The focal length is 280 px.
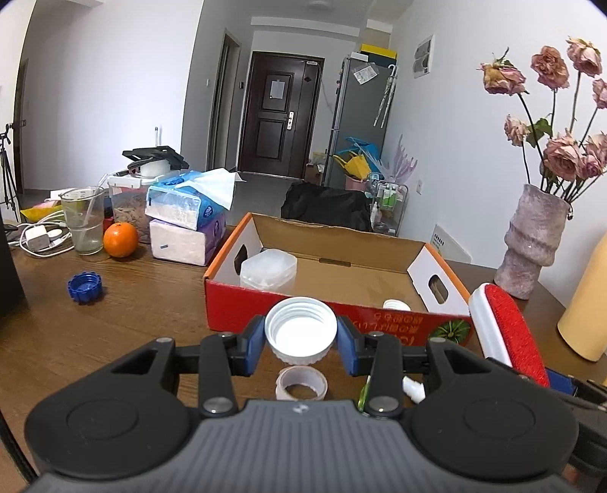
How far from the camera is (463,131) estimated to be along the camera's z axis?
1.24 m

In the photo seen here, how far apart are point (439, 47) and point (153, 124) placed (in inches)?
100.87

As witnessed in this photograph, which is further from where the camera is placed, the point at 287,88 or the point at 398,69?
the point at 287,88

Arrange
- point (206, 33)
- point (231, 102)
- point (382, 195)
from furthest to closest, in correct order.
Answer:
point (231, 102)
point (206, 33)
point (382, 195)

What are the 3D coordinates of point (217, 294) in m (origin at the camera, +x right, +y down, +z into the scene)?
(-0.089, 0.043, 0.286)

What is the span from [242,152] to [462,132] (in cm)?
391.1

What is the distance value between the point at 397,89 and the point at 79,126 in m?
3.46

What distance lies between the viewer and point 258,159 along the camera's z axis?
458.0 cm

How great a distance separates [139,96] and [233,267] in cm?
280.3

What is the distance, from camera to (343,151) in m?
2.67

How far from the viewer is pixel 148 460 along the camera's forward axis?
0.120ft

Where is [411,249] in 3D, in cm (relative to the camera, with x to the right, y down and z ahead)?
(20.2, -0.6, 50.0)

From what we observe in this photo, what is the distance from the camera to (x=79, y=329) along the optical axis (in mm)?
258

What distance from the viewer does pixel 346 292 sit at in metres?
0.44

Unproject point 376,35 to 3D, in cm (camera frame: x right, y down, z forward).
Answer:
(96.1, -278.7, 275.3)

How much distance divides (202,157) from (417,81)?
248.3cm

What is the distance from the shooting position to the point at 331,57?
3767mm

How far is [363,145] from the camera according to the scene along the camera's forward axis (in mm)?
2572

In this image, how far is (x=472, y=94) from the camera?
111.2 centimetres

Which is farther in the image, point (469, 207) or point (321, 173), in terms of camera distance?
point (321, 173)

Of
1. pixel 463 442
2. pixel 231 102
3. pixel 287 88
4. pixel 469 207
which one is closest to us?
pixel 463 442

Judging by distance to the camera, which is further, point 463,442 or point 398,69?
point 398,69

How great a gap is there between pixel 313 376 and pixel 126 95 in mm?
3083
